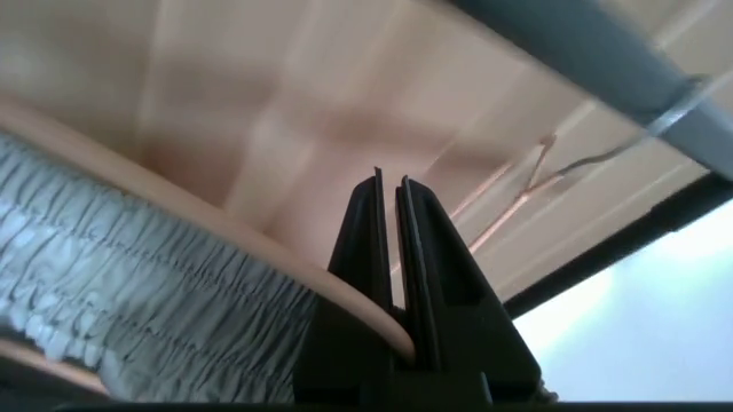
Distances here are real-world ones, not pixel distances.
Input: How far are pixel (339,94) and pixel (613,284) from each other? Use a full sentence.
Output: The estimated distance from pixel (613,284) to pixel (339,94) is 35.0 inches.
Input: In terms of distance from the camera, by what margin does pixel (613,284) exceed pixel (580,164)? Use a full sentence.
Output: Relative to pixel (580,164), pixel (613,284) is further back by 9.6 inches.
Input: delta depth pixel (329,211) vs pixel (309,60)? Use a full sentence.
Output: From the viewpoint, pixel (329,211) is farther than pixel (309,60) by approximately 9.0 inches.
Input: How far does pixel (339,94) lie from the point of view of this shot? Use a full sentence.
Output: Pixel (339,94) sits 16.0 inches from the camera.
